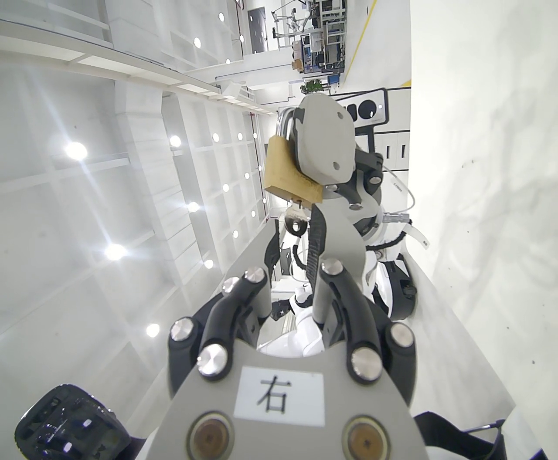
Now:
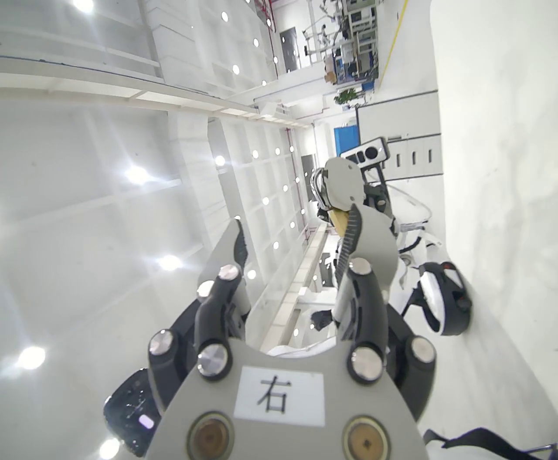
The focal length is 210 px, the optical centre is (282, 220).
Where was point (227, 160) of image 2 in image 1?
[183, 142]
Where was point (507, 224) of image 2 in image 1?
[486, 215]
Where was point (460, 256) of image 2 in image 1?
[420, 247]
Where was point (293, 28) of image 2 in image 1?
[262, 8]
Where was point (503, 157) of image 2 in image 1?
[490, 140]
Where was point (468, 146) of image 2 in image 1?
[444, 130]
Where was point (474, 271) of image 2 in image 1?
[437, 262]
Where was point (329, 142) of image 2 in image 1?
hidden
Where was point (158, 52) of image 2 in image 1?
[109, 13]
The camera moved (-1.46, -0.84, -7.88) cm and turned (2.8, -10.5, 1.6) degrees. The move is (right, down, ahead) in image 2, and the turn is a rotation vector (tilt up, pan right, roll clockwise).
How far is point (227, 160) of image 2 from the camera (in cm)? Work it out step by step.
In image 1: (183, 142)
Lens distortion: small
Without the rotation = (183, 142) rotated by (-2.8, 10.5, -1.6) degrees = (226, 160)
Disparity in x = 226 − 227 = -1 px, too small to triangulate
Depth by eye ≈ 515.2 cm
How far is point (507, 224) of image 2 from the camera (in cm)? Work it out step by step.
In image 1: (486, 215)
Lens distortion: too large to triangulate
Depth by eye ≈ 29.8 cm
